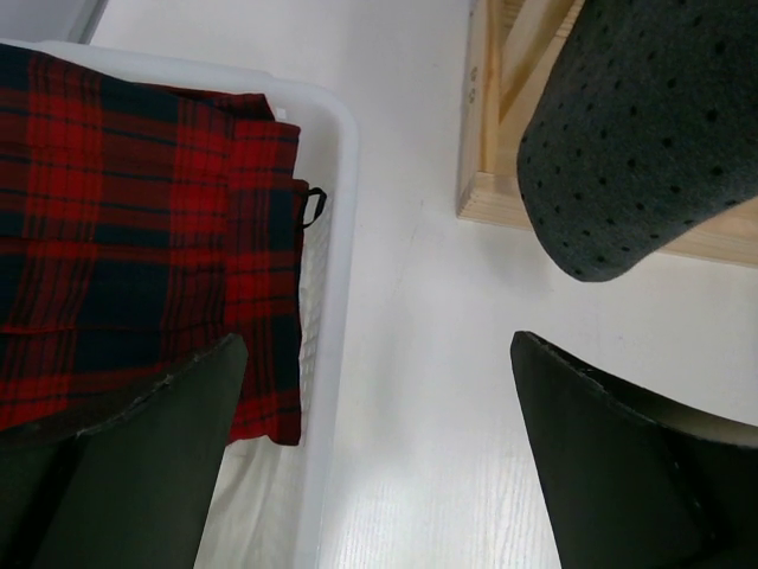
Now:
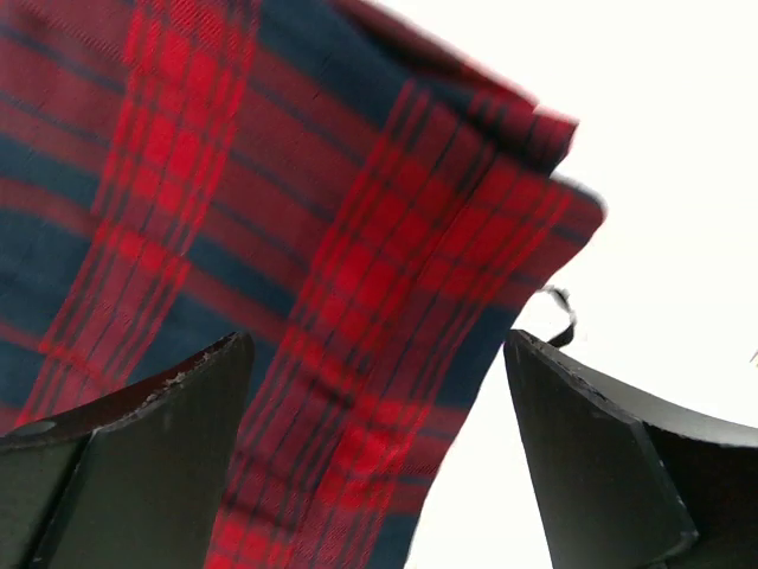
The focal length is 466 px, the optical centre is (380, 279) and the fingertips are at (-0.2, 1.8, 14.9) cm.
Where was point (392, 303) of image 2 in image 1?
[220, 205]
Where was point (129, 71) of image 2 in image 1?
[31, 150]
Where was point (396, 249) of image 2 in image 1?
[210, 178]
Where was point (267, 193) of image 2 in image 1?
[131, 185]
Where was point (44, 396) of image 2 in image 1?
[14, 366]
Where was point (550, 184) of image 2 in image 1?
[265, 121]
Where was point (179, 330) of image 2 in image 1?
[100, 281]
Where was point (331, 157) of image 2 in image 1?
[159, 148]
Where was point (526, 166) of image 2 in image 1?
[251, 118]
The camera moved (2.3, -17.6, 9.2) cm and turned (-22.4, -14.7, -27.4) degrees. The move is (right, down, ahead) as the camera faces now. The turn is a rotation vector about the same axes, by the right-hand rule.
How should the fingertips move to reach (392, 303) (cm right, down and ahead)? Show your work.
Same point in image 1: (220, 205)
Lens distortion: small
Corrected for the turn = (220, 205) rotated by (22.4, 14.7, 27.4) degrees = (431, -40)
Parallax in y = -40 − 303 = -343 px
Pixels from centre = -40 − 279 = -319 px
Depth = (focal length × move down − pixels from centre × move ahead) ÷ parallax = (466 × (-17.6) − (-319) × 9.2) ÷ (-343) = (-8201.6 − (-2934.8)) ÷ (-343) = -5266.8 ÷ (-343) = 15.4 cm
Right of the camera = (x − centre x) × depth ÷ focal length = (392 − 380) × 15.4 ÷ 466 = 0.4 cm
Down from the camera = (y − centre y) × depth ÷ focal length = (303 − 279) × 15.4 ÷ 466 = 0.8 cm
From the fingertips = (right, down, depth) − fingertips = (0.4, 0.8, 15.4) − (-0.2, 1.8, 14.9) = (0.6, -1.0, 0.5) cm
Between the fingers? maybe
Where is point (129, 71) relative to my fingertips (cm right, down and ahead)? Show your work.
Same point in image 1: (31, 150)
Lens distortion: small
Corrected for the turn = (31, 150) rotated by (22.4, 14.7, 27.4) degrees = (272, -192)
Parallax in y = -192 − 71 = -263 px
Pixels from centre = -192 − 279 = -471 px
Depth = (focal length × move down − pixels from centre × move ahead) ÷ parallax = (466 × (-17.6) − (-471) × 9.2) ÷ (-263) = (-8201.6 − (-4333.2)) ÷ (-263) = -3868.4 ÷ (-263) = 14.7 cm
Right of the camera = (x − centre x) × depth ÷ focal length = (129 − 380) × 14.7 ÷ 466 = -7.9 cm
Down from the camera = (y − centre y) × depth ÷ focal length = (71 − 279) × 14.7 ÷ 466 = -6.6 cm
From the fingertips = (right, down, depth) − fingertips = (-7.9, -6.6, 14.7) − (-0.2, 1.8, 14.9) = (-7.7, -8.4, -0.2) cm
Between the fingers? no
